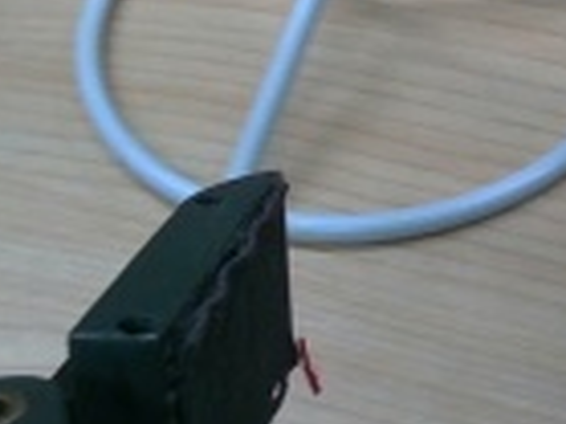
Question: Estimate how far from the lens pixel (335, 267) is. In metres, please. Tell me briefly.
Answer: About 0.172m.

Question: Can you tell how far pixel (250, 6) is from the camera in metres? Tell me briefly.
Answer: Somewhere near 0.220m.

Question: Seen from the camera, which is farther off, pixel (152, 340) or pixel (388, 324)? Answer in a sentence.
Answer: I think pixel (388, 324).

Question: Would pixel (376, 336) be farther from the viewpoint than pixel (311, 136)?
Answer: no

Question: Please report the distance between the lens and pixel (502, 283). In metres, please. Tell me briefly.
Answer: 0.161m or so.

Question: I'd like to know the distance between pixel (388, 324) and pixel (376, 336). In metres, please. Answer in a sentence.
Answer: My estimate is 0.003m.

